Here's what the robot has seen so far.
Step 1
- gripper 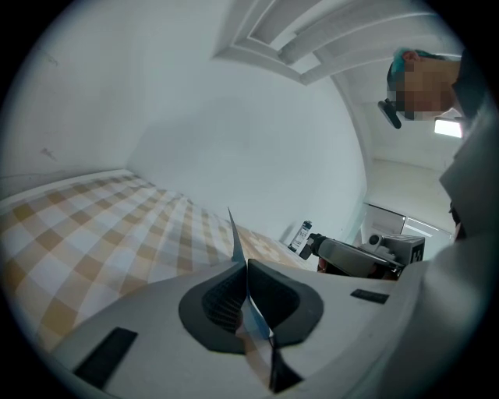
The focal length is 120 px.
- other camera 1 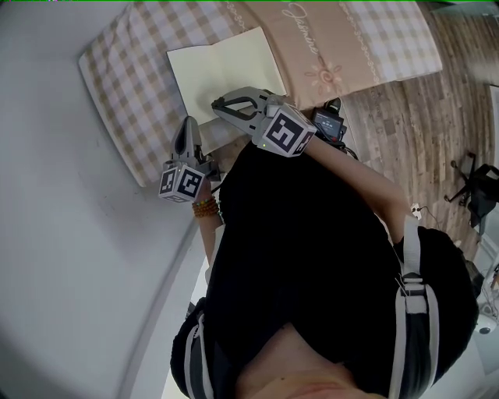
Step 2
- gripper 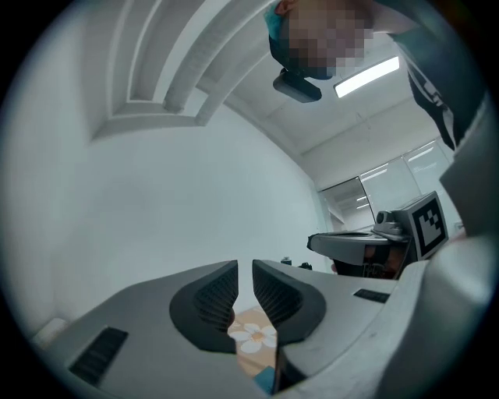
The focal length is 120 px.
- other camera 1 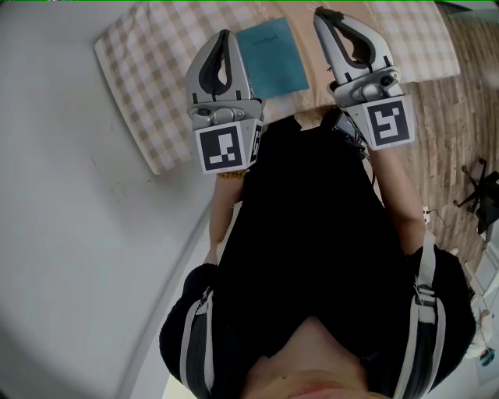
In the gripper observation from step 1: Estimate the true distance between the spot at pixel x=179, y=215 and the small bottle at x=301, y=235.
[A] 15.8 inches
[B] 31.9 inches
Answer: [B] 31.9 inches
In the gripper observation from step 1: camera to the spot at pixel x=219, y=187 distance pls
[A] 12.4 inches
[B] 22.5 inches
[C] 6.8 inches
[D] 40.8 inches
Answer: [B] 22.5 inches
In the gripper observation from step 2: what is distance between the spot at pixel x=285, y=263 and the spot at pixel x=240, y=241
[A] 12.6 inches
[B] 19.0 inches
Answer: [A] 12.6 inches
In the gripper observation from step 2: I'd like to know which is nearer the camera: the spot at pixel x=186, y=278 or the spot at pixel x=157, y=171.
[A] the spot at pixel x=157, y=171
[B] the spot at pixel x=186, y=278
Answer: [B] the spot at pixel x=186, y=278
